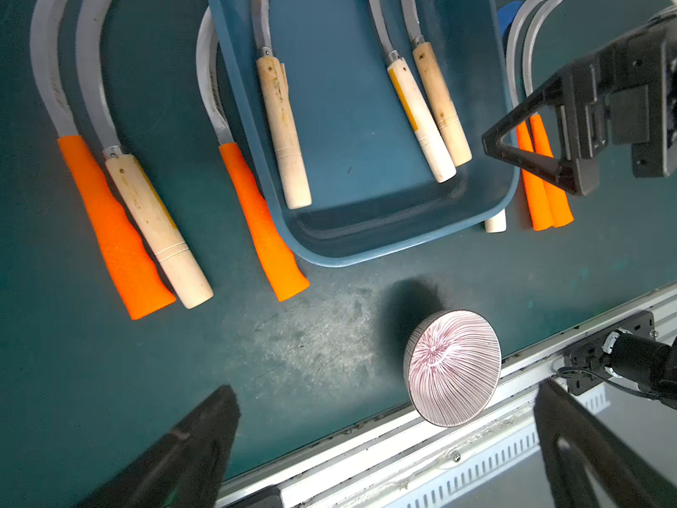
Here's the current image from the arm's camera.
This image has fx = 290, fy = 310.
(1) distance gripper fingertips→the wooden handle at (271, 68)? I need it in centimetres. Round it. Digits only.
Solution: 27
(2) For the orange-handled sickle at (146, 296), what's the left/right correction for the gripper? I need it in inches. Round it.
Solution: 7 to the left
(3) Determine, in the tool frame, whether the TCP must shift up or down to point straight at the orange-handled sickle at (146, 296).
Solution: down
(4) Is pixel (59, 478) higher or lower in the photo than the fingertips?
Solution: lower
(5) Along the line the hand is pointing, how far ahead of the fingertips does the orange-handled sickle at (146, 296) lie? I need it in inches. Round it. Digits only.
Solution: 5
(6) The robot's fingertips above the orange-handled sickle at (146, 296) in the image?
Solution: no
